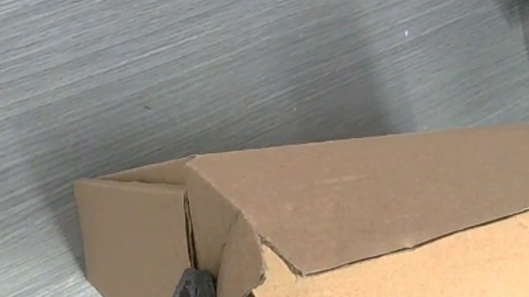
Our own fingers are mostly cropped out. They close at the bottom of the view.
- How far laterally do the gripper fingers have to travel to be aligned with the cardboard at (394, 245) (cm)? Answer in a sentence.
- The side-to-side move that centers the gripper on the cardboard at (394, 245) is 4.5 cm to the right.
